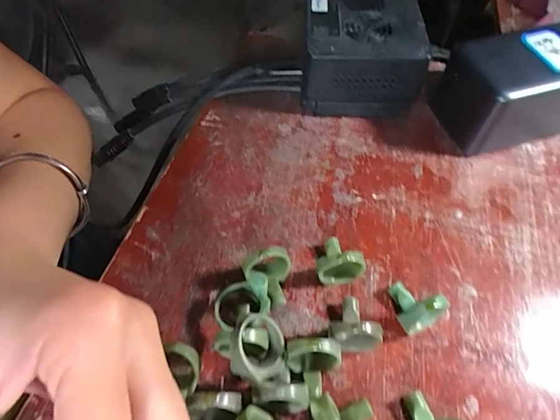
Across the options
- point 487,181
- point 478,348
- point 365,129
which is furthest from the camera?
point 365,129

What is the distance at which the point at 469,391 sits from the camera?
17.2 cm

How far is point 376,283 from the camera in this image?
0.661 feet

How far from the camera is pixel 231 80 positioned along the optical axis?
0.27m

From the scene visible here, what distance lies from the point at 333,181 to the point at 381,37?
9.4 centimetres

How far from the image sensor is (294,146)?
0.25 m

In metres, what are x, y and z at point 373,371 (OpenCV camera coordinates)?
(0.043, 0.075, 0.177)

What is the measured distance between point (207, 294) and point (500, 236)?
0.17 meters

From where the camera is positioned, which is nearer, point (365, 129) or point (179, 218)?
point (179, 218)

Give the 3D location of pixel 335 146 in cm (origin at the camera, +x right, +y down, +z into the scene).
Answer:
(3.7, -4.2, 25.4)

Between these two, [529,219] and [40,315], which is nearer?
[40,315]

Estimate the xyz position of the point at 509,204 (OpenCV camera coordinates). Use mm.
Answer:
(136, -3, 227)

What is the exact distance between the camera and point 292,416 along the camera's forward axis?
0.17 metres

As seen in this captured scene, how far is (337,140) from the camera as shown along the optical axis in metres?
0.26

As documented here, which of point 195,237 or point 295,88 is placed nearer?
point 195,237

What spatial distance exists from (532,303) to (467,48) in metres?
0.15

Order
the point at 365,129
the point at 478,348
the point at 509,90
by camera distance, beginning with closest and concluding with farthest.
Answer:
the point at 478,348
the point at 509,90
the point at 365,129

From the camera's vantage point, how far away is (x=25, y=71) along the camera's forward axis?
26.9 centimetres

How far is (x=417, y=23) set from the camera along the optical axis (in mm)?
248

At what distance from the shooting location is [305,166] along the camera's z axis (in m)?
0.24

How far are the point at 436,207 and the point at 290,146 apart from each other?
0.325 ft

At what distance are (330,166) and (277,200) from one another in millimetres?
42
